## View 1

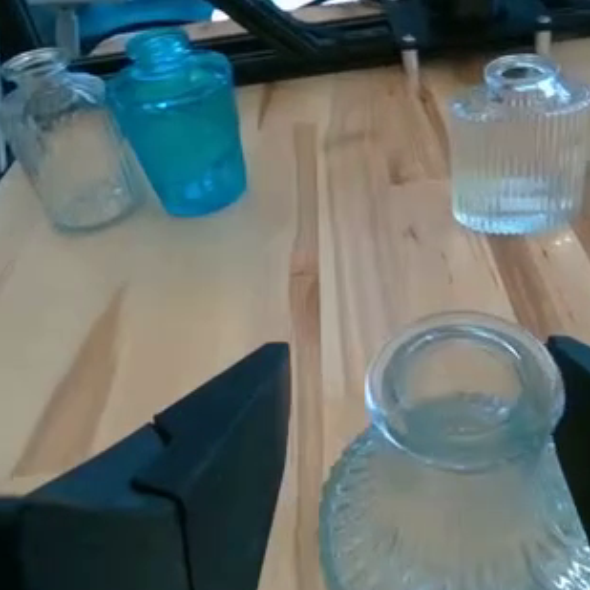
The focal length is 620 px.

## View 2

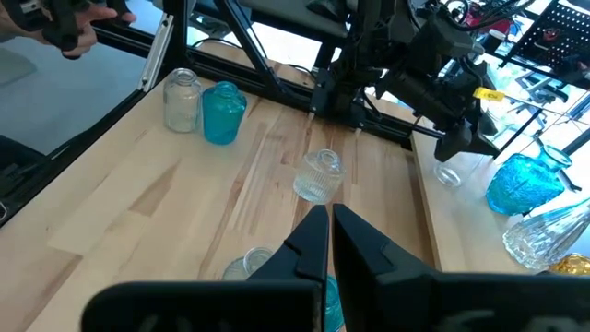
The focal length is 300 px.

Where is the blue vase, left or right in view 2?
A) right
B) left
A
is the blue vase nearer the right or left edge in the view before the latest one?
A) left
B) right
A
